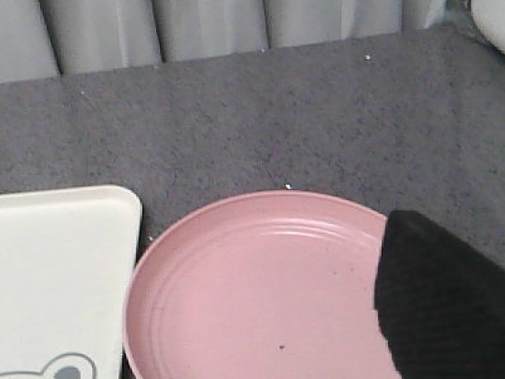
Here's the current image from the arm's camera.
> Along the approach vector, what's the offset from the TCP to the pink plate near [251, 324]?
21.1 centimetres
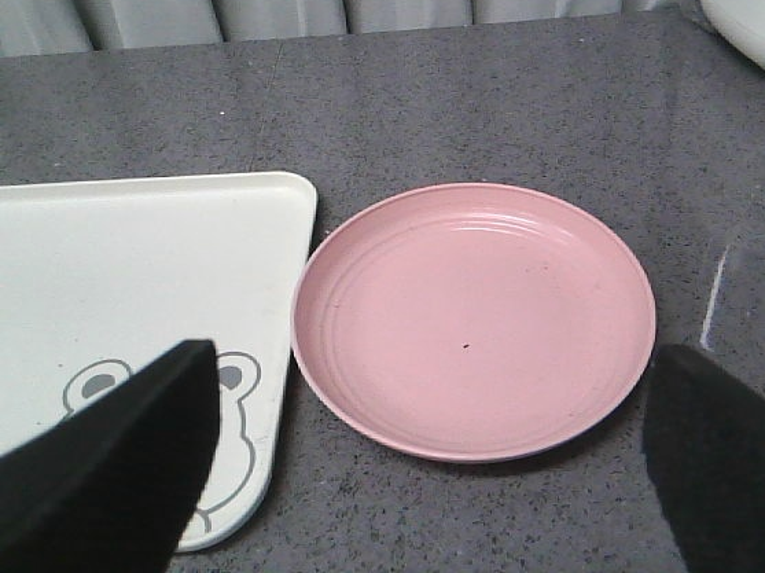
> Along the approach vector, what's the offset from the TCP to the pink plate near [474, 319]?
24.0 centimetres
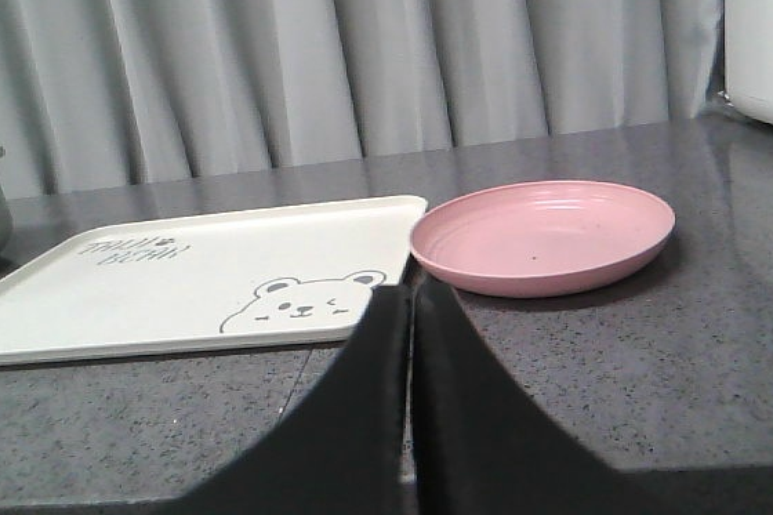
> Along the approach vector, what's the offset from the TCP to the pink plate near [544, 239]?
37.5 centimetres
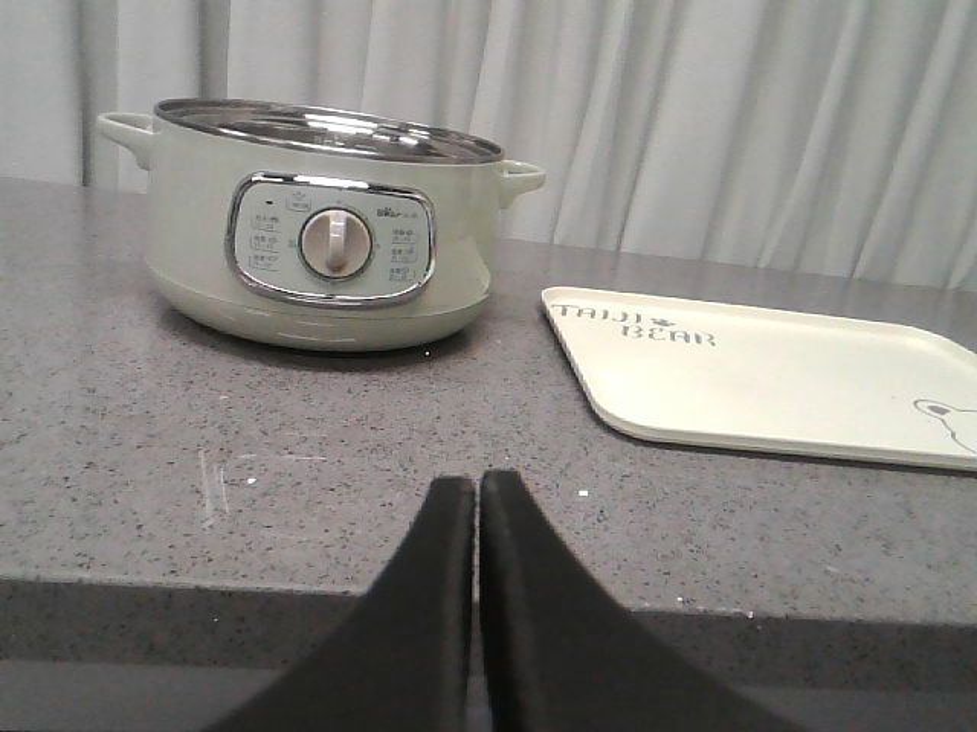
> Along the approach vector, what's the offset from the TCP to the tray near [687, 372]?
38.4 centimetres
